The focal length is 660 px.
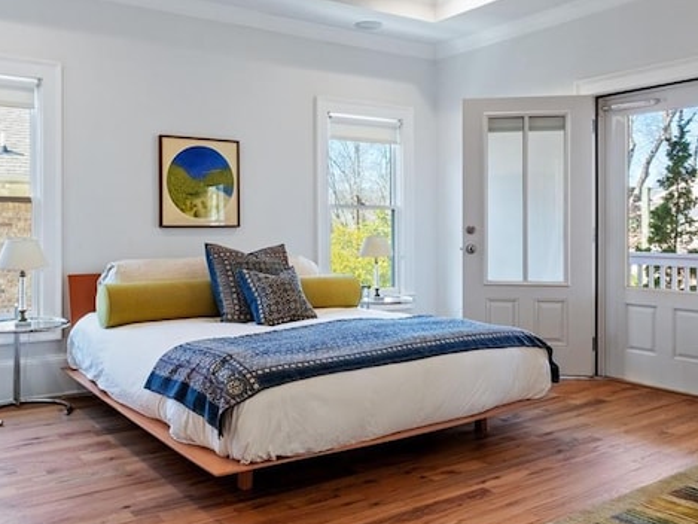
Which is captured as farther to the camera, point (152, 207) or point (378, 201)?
point (378, 201)

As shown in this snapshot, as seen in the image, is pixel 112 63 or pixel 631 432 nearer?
pixel 631 432

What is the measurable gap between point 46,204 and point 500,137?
11.2ft

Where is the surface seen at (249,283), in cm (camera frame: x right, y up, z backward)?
(-60, -13, -392)

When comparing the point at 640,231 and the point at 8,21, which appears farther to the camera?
the point at 640,231

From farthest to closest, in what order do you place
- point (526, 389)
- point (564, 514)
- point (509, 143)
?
point (509, 143) → point (526, 389) → point (564, 514)

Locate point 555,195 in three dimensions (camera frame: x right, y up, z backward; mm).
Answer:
(1589, 510, -5217)

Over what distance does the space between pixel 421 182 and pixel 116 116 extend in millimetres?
2781

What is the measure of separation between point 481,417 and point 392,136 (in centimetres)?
322

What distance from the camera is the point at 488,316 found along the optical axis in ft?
17.4

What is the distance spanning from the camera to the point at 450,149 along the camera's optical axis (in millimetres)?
6049

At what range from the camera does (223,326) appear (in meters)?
3.68

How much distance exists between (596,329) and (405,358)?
2654 mm

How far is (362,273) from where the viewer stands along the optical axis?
18.8ft

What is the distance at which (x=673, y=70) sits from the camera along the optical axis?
4516 millimetres

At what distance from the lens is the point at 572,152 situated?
16.8ft

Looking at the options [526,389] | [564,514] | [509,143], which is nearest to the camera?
[564,514]

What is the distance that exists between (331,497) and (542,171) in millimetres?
3414

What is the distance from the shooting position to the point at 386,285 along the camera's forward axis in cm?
589

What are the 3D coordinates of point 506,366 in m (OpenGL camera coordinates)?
(0.80, -0.53, -3.40)

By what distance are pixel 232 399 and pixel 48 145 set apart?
2.66 meters

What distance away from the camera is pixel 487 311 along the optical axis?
209 inches

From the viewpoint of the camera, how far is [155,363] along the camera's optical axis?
2993 millimetres
